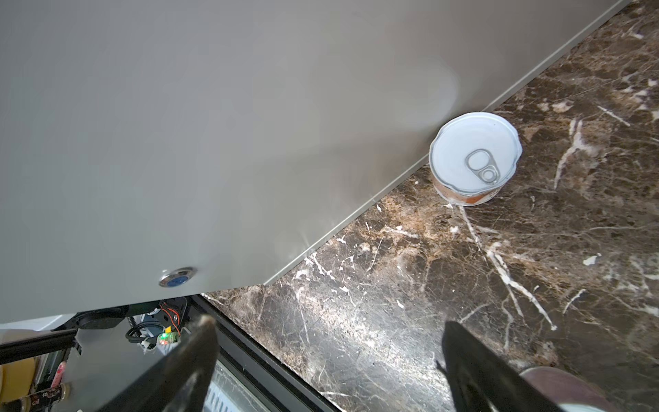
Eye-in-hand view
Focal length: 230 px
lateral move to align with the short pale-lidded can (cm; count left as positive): -14.2
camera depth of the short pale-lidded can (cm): 21.6
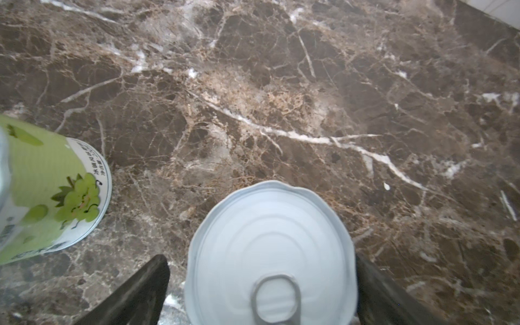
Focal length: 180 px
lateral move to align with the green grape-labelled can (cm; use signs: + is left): +10.3
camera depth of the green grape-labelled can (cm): 9.4
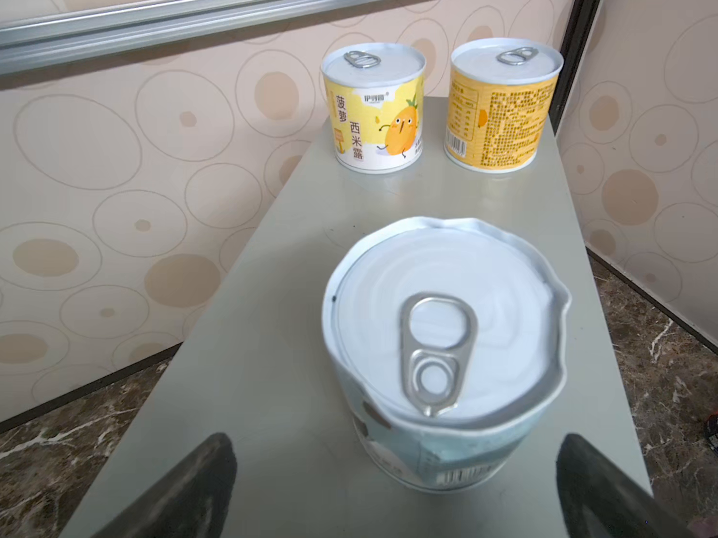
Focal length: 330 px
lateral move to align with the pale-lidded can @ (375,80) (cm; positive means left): +1.0
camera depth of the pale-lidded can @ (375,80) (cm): 21.3
